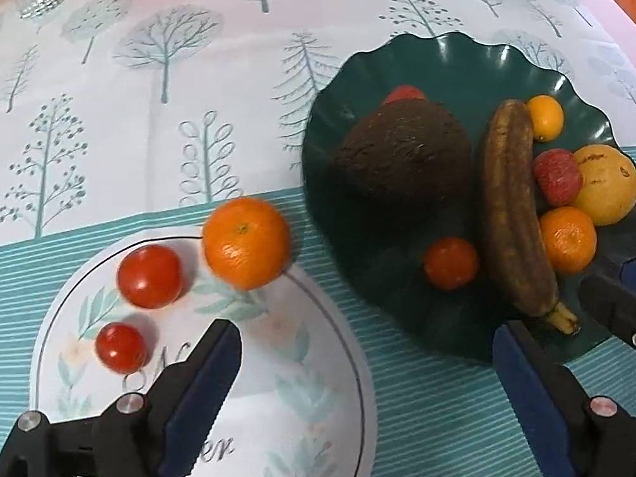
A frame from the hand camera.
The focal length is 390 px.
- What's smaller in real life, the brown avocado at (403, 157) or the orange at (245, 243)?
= orange
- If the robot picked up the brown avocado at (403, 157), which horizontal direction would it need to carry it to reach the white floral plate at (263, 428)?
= left
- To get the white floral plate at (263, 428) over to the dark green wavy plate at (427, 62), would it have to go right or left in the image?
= right
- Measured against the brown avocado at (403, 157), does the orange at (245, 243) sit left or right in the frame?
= left
